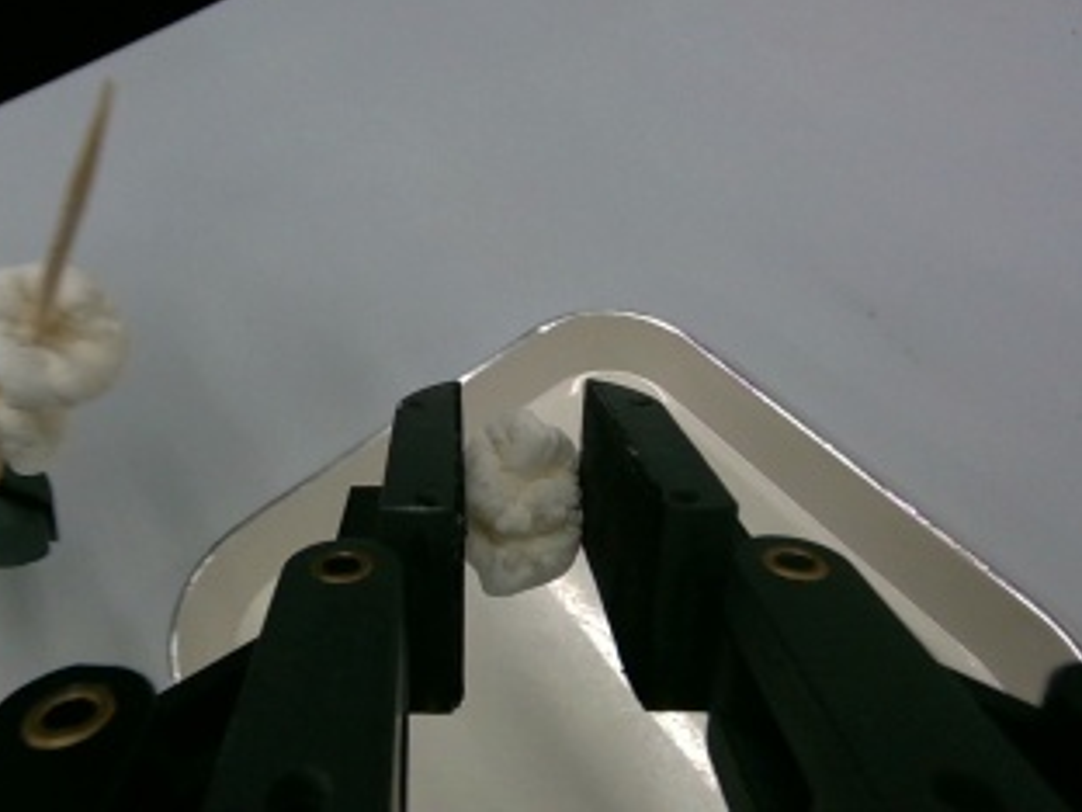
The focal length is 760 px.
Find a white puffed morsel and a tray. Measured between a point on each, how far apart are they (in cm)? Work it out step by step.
White puffed morsel: pixel (525, 515), depth ≈ 9.0 cm
Tray: pixel (549, 744), depth ≈ 15.9 cm
Difference across the image ≈ 6.1 cm
Depth difference = 15.9 - 9.0 = 6.9 cm
Total distance = √(difference across the image² + depth difference²) = √(6.1² + 6.9²) = 9.2 cm
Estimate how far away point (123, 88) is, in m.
0.391
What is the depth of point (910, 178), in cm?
24.0
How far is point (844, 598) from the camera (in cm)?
6.5
